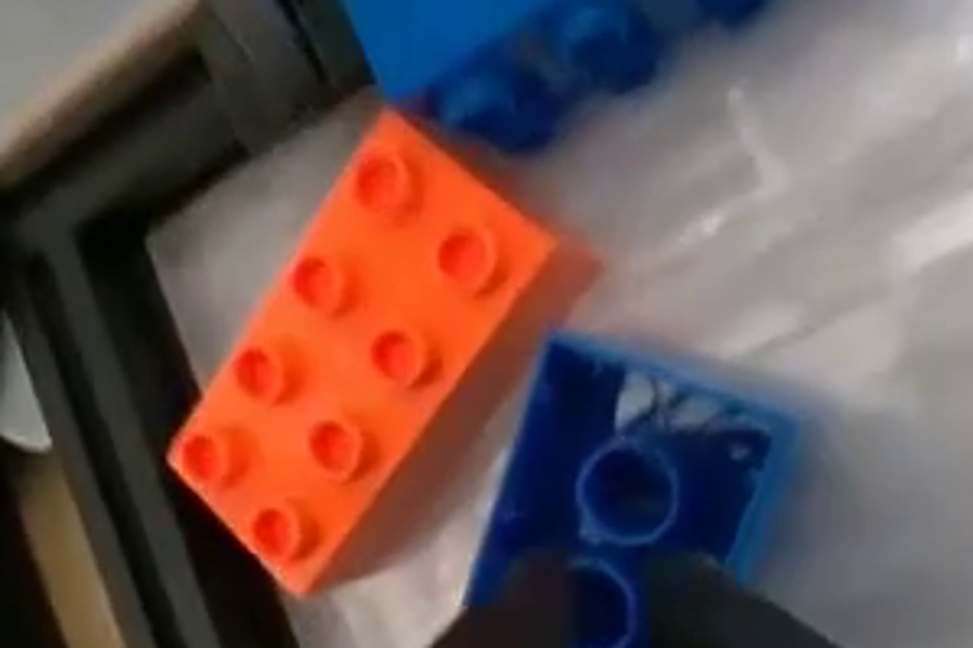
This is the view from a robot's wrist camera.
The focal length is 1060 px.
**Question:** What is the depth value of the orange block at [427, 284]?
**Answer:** Roughly 6 inches from the viewpoint.

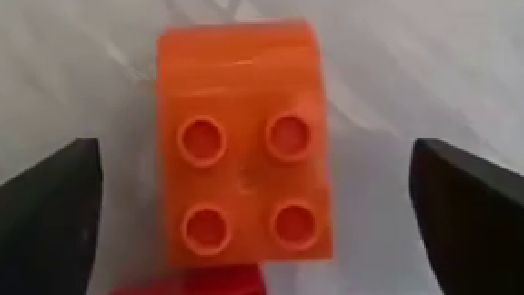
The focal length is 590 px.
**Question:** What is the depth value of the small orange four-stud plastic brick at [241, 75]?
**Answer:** Roughly 4 inches from the viewpoint.

